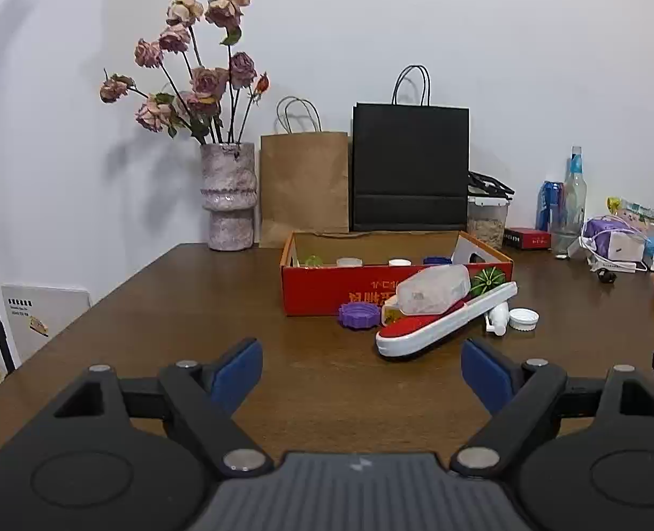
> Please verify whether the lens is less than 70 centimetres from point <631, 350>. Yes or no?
Yes.
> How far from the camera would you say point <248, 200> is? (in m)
0.86
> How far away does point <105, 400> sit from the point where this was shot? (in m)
0.08
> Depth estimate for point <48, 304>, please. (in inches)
41
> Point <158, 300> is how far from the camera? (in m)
0.59
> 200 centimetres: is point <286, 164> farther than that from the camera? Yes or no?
No.
